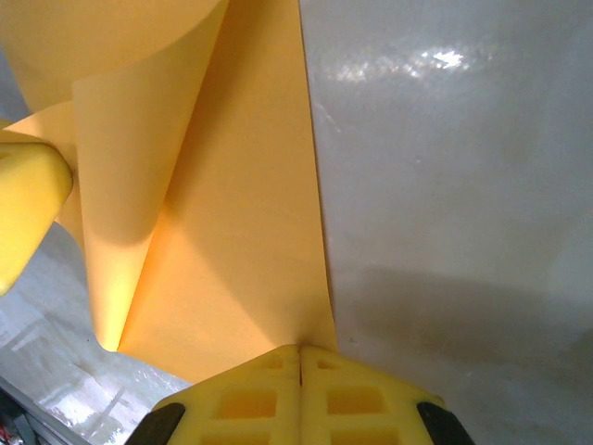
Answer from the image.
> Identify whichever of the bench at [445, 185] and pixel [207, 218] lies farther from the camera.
Pixel [207, 218]
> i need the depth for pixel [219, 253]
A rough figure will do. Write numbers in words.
Nine centimetres
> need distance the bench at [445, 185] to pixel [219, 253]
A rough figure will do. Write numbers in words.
Six centimetres
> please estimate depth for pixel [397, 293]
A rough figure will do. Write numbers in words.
Seven centimetres
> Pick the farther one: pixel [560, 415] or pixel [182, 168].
Pixel [182, 168]
